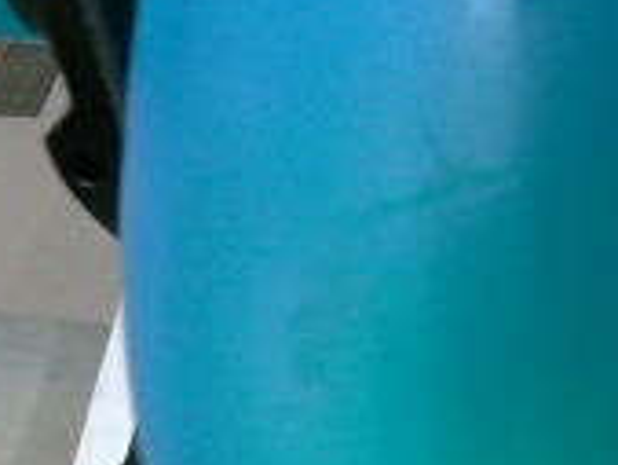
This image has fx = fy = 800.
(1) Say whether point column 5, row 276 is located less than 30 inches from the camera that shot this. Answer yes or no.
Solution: no
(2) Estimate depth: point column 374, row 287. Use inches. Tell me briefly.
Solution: Looks like 2.0 inches.
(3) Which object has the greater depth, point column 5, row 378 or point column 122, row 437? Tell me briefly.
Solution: Point column 5, row 378.
